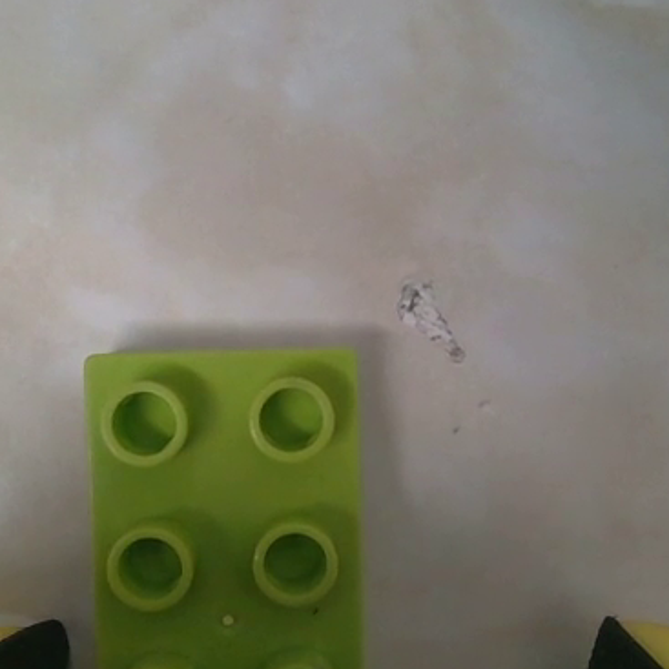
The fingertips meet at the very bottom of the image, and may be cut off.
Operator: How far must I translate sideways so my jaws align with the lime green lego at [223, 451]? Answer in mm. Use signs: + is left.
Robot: +11
